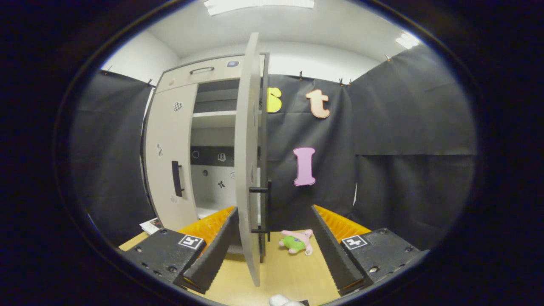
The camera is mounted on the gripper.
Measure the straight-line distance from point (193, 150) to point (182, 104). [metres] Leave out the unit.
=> 0.399
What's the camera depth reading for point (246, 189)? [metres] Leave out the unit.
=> 0.176
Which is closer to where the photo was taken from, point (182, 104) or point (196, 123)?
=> point (182, 104)
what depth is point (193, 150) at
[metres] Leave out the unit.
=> 0.729
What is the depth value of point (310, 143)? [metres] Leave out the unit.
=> 0.978
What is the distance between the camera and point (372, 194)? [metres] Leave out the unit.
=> 0.782
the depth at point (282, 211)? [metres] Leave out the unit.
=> 0.974
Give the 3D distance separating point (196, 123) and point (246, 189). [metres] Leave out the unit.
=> 0.529
